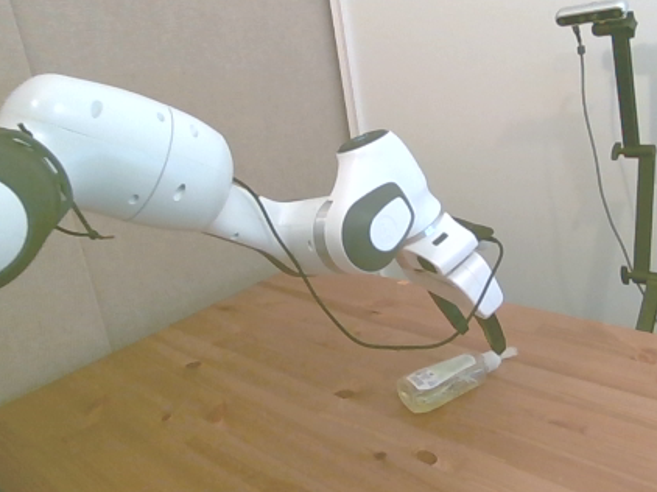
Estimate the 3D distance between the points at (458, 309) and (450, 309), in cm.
1.4
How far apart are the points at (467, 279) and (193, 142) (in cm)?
36.2
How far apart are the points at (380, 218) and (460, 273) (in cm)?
12.8
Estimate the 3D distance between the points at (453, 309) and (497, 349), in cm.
9.5
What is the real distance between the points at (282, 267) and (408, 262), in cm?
15.8
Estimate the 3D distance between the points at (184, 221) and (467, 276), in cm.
34.0
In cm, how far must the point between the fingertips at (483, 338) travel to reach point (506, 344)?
4.9
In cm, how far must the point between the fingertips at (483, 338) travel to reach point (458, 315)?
5.0
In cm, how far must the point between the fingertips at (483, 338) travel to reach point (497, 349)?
5.1
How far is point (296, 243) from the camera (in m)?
0.722
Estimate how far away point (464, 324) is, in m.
0.907
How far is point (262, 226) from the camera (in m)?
0.714
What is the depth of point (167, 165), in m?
0.512
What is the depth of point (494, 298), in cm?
74.7
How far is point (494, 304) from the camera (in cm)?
74.8
